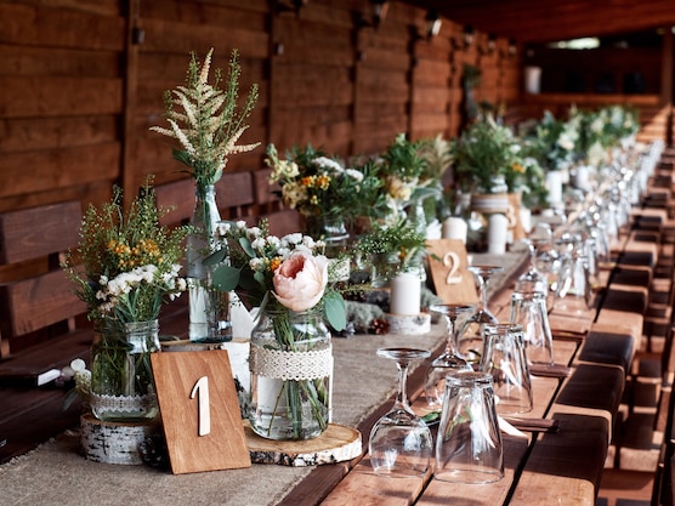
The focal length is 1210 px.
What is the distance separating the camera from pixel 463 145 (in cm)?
486

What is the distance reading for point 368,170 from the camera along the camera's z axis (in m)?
3.28

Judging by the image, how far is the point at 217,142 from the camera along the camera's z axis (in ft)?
6.51

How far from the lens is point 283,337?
5.95 ft

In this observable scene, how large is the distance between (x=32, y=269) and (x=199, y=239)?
11.1 ft

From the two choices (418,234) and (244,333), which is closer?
(244,333)

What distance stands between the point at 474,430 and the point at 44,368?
1090mm

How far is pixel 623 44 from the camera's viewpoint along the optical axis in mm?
20227

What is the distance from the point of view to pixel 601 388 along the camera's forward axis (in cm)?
238

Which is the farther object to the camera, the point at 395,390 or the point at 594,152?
the point at 594,152

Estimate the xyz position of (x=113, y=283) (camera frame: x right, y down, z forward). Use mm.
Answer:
(-319, 43, 1725)

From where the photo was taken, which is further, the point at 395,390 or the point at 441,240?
the point at 441,240

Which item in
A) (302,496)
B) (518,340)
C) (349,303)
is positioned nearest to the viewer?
(302,496)

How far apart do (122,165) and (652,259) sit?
2566mm

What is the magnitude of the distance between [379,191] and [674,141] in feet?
49.8

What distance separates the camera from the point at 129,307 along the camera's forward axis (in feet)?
5.80

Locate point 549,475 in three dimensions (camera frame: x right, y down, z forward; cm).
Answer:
(32, 33, 181)

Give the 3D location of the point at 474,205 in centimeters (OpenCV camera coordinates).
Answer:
(51, -18, 449)

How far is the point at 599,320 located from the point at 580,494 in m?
1.46

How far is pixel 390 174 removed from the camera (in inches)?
136

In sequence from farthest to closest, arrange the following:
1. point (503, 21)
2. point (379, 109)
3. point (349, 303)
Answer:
point (503, 21) → point (379, 109) → point (349, 303)

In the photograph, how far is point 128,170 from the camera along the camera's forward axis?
5.77 metres

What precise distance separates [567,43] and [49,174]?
55.4 feet
